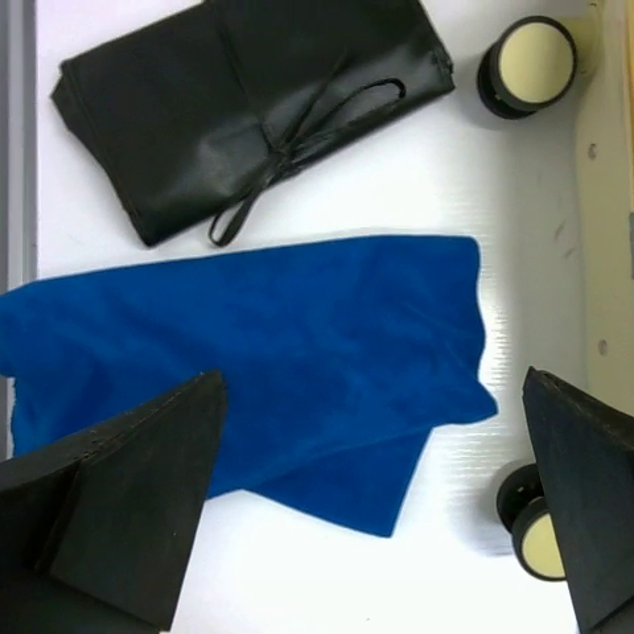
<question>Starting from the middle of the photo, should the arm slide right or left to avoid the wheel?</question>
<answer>left</answer>
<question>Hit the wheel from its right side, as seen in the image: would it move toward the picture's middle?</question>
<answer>yes</answer>
